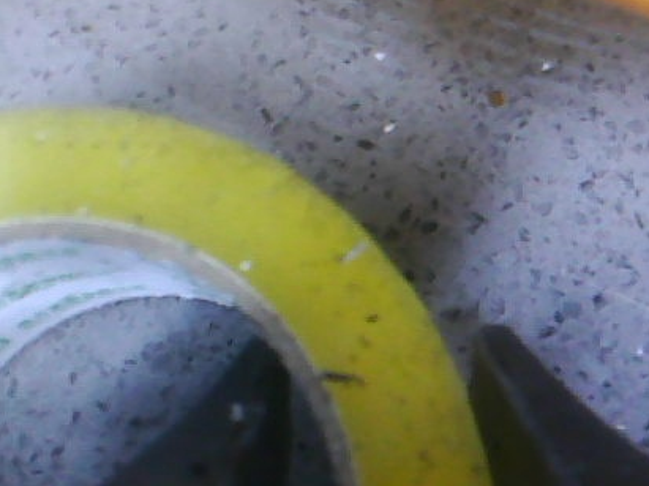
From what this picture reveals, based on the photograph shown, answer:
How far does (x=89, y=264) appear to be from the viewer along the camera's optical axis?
113 mm

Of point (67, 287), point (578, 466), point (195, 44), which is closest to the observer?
point (578, 466)

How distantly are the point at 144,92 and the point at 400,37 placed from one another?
0.165ft

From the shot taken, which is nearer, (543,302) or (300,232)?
(300,232)

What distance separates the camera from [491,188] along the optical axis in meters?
0.14

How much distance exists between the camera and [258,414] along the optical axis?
0.09m

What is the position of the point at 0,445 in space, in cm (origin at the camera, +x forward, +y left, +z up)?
(13.9, 5.4, -3.4)

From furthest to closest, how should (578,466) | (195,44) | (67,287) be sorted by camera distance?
1. (195,44)
2. (67,287)
3. (578,466)

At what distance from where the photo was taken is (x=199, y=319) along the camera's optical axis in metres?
0.14

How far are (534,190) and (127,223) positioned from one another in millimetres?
77

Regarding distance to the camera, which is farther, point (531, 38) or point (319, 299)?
point (531, 38)

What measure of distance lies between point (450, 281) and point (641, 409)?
0.04 m

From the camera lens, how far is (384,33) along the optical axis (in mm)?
148

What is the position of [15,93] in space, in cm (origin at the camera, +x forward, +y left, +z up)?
(15.4, 5.9, 2.9)

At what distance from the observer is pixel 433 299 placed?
0.446 ft

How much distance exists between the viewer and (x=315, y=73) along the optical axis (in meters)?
0.15

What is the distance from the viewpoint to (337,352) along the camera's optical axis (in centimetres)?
8.9

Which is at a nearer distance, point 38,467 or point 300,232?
point 300,232

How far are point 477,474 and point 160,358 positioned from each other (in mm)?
70

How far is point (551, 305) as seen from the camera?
0.440ft

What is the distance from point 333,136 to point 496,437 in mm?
69

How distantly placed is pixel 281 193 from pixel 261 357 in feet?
0.08

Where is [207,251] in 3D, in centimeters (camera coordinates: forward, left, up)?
(9.1, 1.3, -0.1)
